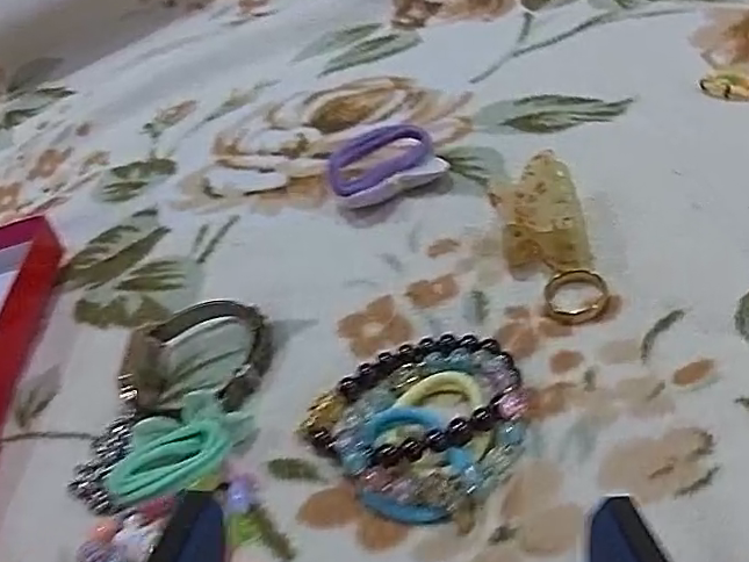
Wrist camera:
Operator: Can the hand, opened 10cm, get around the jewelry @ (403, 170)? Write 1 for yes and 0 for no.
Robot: 1
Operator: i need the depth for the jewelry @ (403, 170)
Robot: 12.2in
